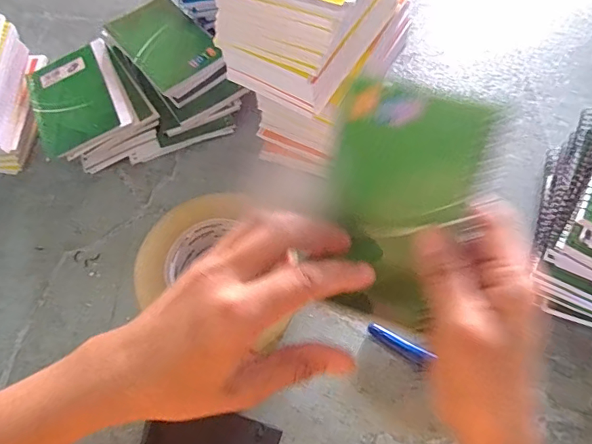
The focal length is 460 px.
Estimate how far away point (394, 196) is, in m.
0.23
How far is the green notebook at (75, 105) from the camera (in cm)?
48.8
